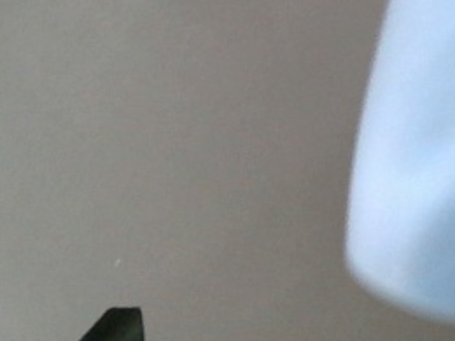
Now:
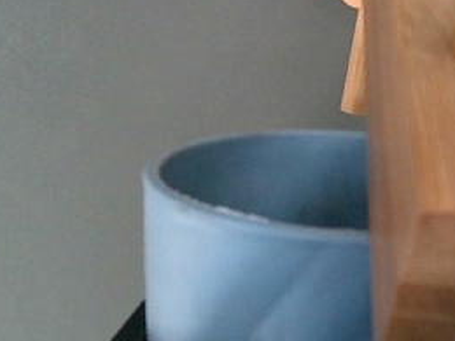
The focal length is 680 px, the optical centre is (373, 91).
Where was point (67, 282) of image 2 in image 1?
[175, 164]
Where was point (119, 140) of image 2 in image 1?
[249, 44]
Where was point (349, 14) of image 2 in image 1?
out of view
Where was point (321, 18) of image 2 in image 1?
out of view
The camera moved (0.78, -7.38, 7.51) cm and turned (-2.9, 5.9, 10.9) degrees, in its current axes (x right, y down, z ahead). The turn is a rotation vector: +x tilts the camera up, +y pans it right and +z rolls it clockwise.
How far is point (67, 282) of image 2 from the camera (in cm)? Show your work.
In image 1: (175, 164)
Lens distortion: small
With the camera's turn undone = (175, 164) rotated by (2.9, -5.9, -10.9) degrees = (113, 175)
Disparity in y = 175 - 282 = -107 px
Pixels from centre = 175 - 91 = 84 px
Depth = (focal length * move down - pixels from centre * move ahead) / disparity = (680 * (-7.38) - 84 * 7.51) / (-107) = (-5018.4 - 630.84) / (-107) = -5649.24 / (-107) = 52.8 cm
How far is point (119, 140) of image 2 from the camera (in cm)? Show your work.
In image 1: (249, 44)
Lens distortion: small
With the camera's turn undone = (249, 44) rotated by (2.9, -5.9, -10.9) degrees = (165, 40)
Disparity in y = 40 - 140 = -100 px
Pixels from centre = 40 - 91 = -51 px
Depth = (focal length * move down - pixels from centre * move ahead) / disparity = (680 * (-7.38) - (-51) * 7.51) / (-100) = (-5018.4 - (-383.01)) / (-100) = -4635.39 / (-100) = 46.4 cm
